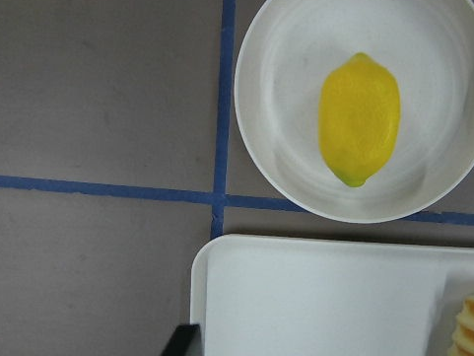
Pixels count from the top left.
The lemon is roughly 5.5 cm across.
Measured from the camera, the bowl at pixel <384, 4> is 34.7 cm away.
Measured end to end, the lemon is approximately 9.4 cm.
